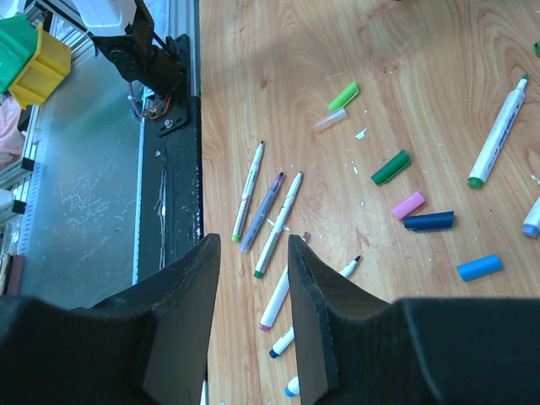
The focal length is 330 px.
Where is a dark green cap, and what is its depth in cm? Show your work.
Pixel: (400, 162)
Edges: (374, 182), (408, 155)
Size in pixels = √((408 - 374)² + (182 - 155)²) = 43 px
Real size ≈ 4.0 cm
Depth = focal length × real size / size in pixels = 330 × 4.0 / 43 = 30.7 cm
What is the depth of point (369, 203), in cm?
33.3
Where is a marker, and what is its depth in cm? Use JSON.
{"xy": [507, 116], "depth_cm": 28.3}
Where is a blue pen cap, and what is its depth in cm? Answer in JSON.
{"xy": [484, 266], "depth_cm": 25.9}
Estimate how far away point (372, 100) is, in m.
0.365
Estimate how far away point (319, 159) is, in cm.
37.9
